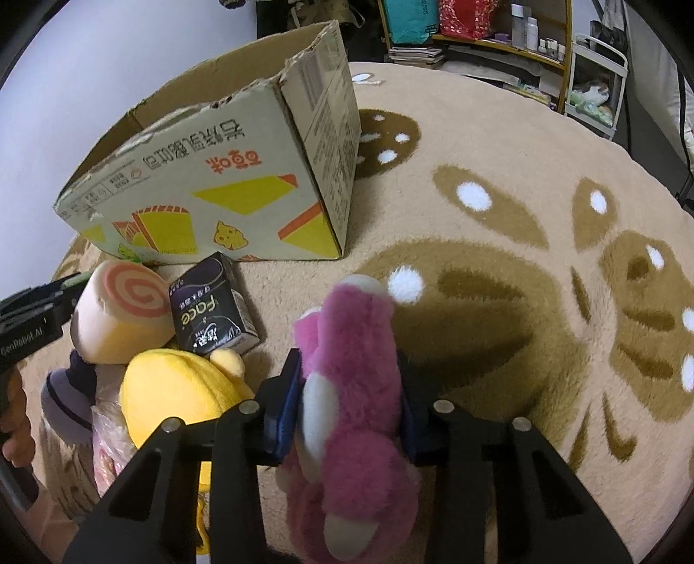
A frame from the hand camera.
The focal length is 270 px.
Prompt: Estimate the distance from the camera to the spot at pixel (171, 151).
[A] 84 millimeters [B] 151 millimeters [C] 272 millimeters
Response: A

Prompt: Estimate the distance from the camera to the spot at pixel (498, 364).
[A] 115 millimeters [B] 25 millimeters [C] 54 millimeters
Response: A

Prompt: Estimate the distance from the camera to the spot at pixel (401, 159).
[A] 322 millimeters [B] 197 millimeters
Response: B

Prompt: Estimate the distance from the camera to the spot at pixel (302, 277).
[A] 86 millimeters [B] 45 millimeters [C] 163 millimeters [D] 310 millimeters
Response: C

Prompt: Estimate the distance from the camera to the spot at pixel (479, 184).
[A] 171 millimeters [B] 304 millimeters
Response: A

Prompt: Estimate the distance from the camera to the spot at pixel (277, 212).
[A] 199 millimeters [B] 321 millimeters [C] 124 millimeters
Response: C

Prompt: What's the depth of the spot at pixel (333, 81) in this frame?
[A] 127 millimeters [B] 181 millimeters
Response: A

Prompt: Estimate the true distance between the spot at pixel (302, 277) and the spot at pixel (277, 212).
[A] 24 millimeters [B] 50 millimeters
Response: B

